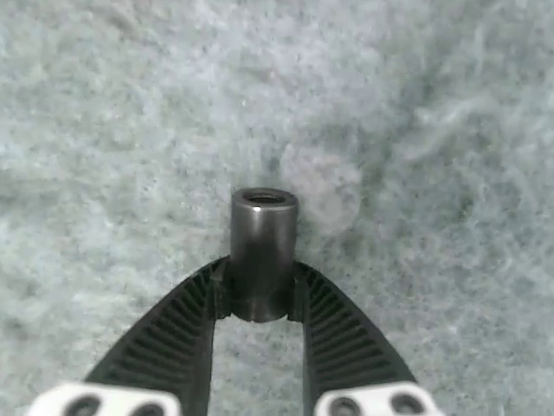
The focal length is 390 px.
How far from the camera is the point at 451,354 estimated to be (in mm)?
136

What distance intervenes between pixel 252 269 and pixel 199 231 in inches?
1.11

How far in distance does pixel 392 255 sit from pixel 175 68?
93 millimetres

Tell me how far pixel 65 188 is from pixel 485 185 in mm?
137

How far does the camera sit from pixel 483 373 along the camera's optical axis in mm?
137

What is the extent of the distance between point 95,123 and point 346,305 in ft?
0.312

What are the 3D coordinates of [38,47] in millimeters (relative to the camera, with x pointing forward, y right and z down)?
(121, -77, -50)

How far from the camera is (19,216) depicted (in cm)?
12.7

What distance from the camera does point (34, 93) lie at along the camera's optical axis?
0.123m

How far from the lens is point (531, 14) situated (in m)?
0.123

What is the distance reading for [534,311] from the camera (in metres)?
0.135

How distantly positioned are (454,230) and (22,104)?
0.474 ft

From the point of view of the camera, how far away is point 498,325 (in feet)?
0.443

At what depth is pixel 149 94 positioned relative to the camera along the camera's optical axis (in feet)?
0.405

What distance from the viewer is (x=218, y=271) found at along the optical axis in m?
0.115

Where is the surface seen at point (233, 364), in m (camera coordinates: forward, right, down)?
(0.135, -0.018, 0.054)

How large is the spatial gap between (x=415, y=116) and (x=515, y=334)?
83 mm

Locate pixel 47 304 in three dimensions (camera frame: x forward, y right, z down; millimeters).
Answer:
(131, -80, 32)
